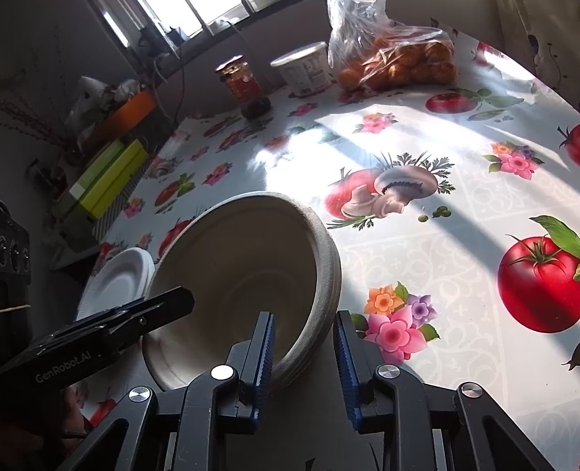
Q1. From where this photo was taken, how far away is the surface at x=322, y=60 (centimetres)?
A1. 44.6cm

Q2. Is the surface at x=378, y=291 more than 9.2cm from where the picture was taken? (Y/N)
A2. Y

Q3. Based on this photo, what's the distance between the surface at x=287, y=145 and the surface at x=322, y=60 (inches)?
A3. 9.0in

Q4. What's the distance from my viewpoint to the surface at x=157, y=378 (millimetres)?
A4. 123mm

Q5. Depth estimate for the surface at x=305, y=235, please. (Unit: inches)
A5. 6.1in

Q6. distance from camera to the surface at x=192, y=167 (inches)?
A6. 20.2in

